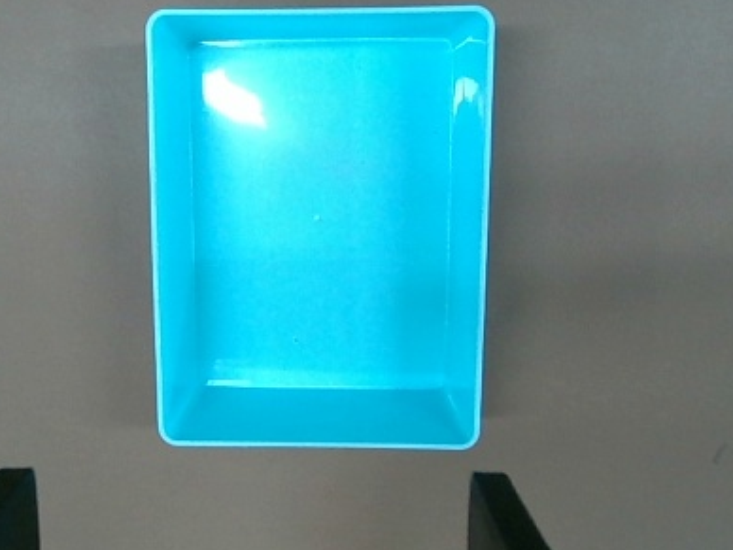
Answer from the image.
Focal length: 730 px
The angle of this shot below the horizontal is 78°.
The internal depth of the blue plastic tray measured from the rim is 9.8 cm.
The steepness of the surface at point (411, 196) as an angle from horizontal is 0°.
